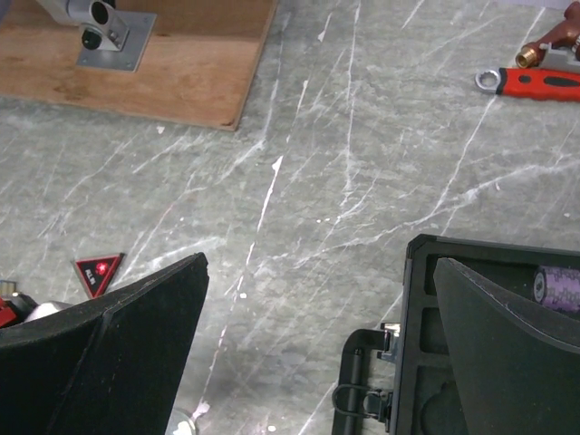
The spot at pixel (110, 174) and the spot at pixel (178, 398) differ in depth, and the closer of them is the spot at pixel (178, 398).
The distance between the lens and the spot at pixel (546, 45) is 41.6 centimeters.
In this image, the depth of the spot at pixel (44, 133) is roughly 60.1 centimeters.
